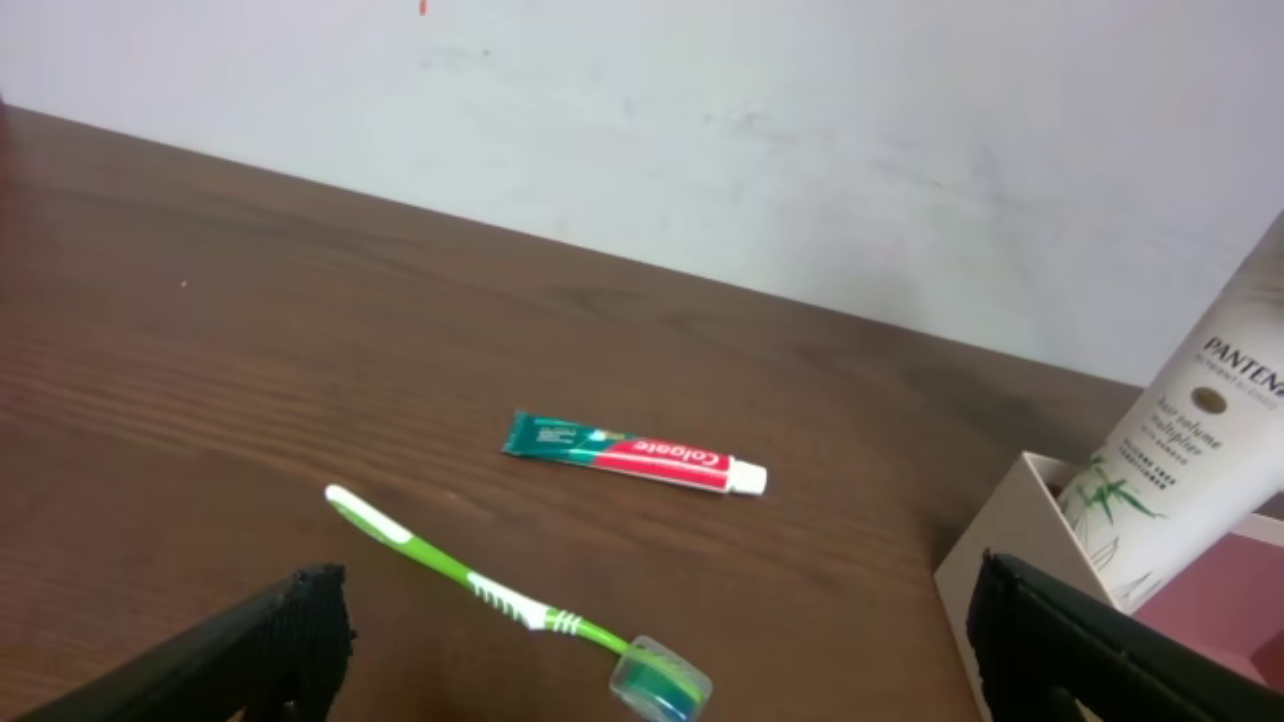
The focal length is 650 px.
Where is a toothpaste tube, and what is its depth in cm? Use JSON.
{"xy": [568, 442], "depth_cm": 36.3}
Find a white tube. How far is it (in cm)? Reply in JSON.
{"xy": [1184, 472], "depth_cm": 24.0}
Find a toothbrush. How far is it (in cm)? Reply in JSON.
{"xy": [663, 684], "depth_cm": 25.2}
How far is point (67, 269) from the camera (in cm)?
40.3
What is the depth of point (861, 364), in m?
0.556
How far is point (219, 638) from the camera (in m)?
0.070
